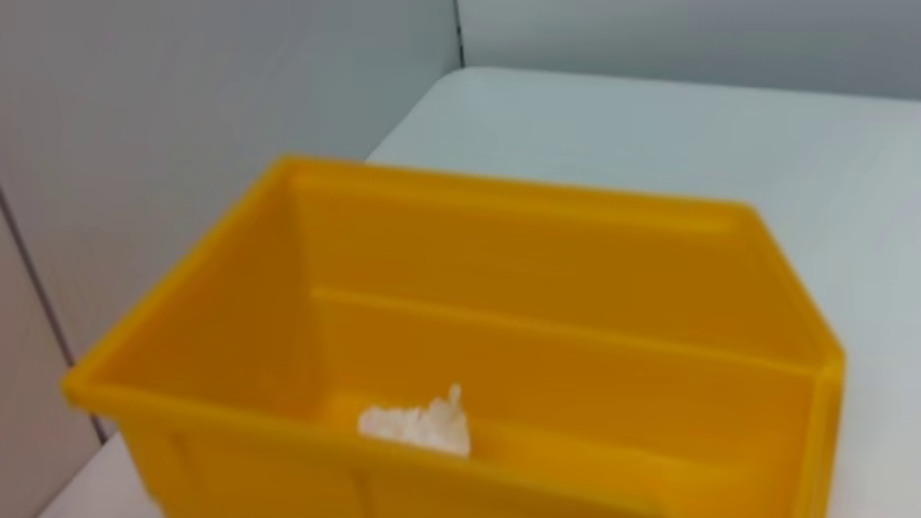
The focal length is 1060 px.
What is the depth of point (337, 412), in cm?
46.1
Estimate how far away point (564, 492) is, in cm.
26.7
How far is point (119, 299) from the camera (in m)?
0.465
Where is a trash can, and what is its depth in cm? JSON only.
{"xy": [482, 367], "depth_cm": 43.3}
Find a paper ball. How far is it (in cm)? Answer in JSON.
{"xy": [421, 422], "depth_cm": 39.8}
